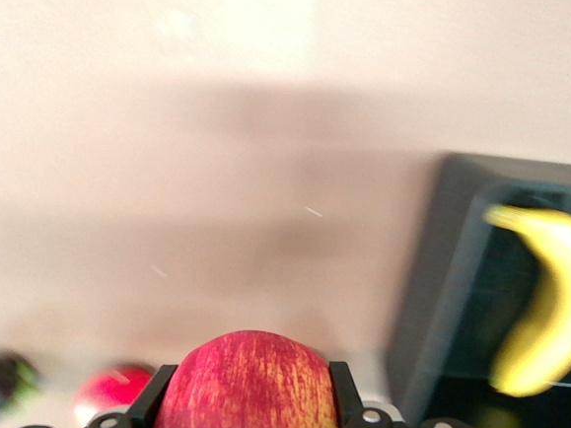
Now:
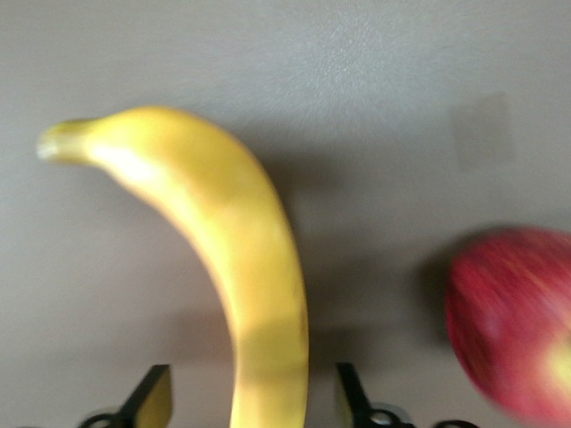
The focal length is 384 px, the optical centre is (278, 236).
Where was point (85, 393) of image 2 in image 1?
out of view
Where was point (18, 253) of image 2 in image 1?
out of view
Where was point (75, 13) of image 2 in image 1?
out of view
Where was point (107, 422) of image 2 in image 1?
on the gripper
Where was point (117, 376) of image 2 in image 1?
out of view
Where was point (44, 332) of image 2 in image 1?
out of view
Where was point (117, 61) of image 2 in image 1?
out of view
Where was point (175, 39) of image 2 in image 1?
out of view
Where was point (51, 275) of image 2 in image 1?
out of view
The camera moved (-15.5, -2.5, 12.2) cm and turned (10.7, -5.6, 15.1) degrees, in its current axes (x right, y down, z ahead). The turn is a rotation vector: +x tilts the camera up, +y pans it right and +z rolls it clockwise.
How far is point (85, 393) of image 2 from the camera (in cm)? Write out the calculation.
In image 1: out of view, so can't triangulate
Depth: about 19.9 cm
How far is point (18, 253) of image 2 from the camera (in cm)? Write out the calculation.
In image 1: out of view, so can't triangulate
Depth: about 17.8 cm
